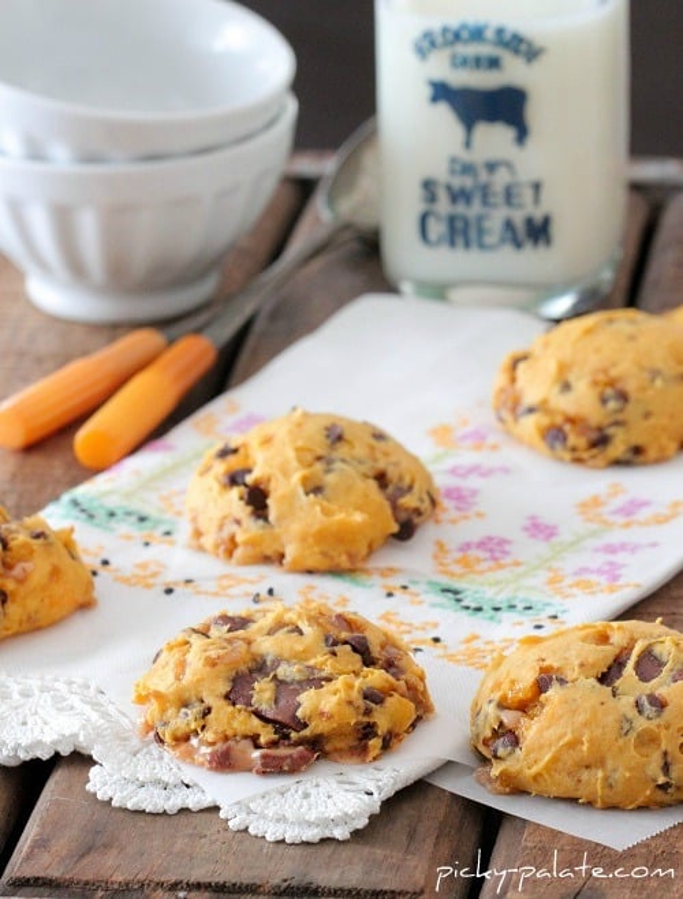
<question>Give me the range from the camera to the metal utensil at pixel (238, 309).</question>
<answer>Somewhere near 0.778 meters.</answer>
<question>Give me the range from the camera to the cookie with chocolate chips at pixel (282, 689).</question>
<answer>Somewhere near 0.574 meters.</answer>
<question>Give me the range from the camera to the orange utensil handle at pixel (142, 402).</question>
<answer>Somewhere near 0.724 meters.</answer>
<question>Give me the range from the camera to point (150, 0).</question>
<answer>Somewhere near 0.802 meters.</answer>
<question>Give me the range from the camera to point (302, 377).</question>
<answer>Somewhere near 0.743 meters.</answer>
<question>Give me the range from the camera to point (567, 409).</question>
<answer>Somewhere near 0.692 meters.</answer>
